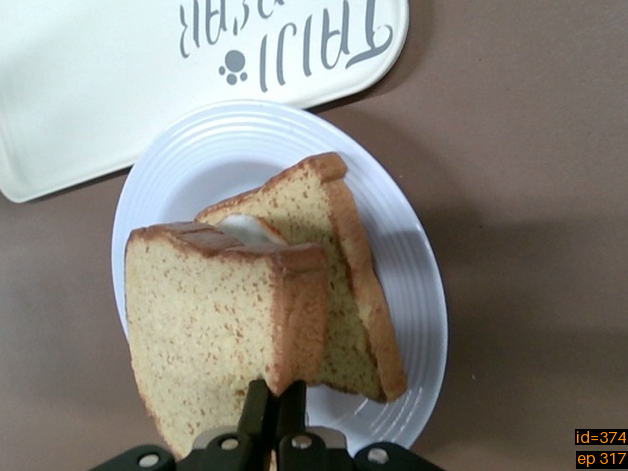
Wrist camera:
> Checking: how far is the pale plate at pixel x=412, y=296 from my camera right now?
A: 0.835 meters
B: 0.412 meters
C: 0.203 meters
C
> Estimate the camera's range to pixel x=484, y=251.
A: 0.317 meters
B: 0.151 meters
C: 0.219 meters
C
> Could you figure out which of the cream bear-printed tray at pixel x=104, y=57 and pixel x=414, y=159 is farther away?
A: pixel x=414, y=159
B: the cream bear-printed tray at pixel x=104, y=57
B
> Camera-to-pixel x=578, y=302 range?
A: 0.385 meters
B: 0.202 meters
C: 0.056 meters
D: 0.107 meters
B
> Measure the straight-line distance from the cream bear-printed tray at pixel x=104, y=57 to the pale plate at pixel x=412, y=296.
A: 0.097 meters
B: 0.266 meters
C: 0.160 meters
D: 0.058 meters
B
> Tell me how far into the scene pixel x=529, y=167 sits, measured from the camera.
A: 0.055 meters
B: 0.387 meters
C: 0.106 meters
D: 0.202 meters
D
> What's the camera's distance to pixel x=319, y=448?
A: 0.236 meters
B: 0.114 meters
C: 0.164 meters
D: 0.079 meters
B
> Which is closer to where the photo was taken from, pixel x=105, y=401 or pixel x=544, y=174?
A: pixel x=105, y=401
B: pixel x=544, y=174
B
